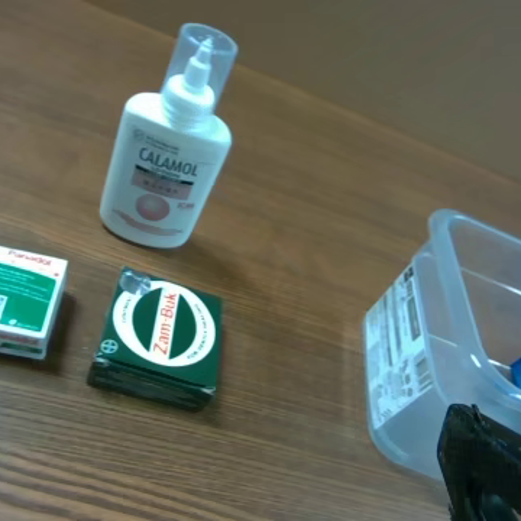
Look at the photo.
The three-part move needed to put the fingertips on the calamol bottle is 0.9 in left, 0.8 in up and 7.3 in forward.
The gripper's remaining advance to be level with the small green Zam-Buk box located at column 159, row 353 is 4.7 in.
The side offset from the fingertips to the small green Zam-Buk box works out to 1.1 in left.
Looking down the gripper's axis, the fingertips are behind the container located at column 486, row 301 by 8.2 in.
In the photo, the container located at column 486, row 301 is found to the right of the gripper.
